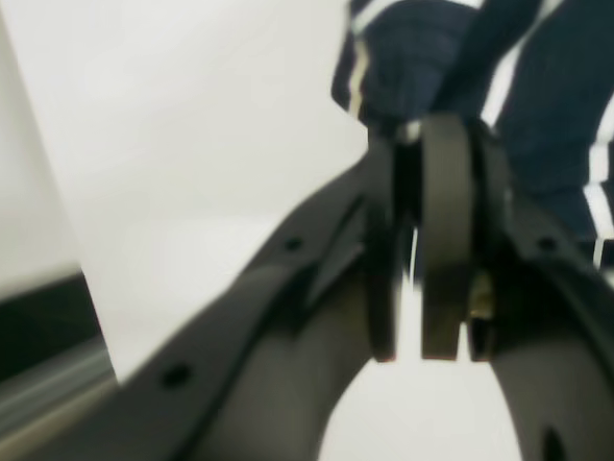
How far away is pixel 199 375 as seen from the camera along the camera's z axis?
0.07 meters

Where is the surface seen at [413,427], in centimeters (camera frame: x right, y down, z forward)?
(5.7, 10.4, 30.3)

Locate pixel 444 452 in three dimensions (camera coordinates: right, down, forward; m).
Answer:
(0.072, 0.115, 0.294)

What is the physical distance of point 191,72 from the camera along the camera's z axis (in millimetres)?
307

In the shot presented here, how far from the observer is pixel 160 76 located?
1.051ft

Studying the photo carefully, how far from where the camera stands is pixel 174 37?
30.8cm

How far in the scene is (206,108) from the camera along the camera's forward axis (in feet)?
1.01

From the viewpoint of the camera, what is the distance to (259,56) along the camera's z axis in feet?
0.92

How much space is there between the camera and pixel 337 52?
25.6 centimetres

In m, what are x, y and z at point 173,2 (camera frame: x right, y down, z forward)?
(-0.066, -0.118, 0.304)

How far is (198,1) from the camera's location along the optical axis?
11.60 inches

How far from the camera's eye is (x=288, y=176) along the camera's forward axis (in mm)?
289
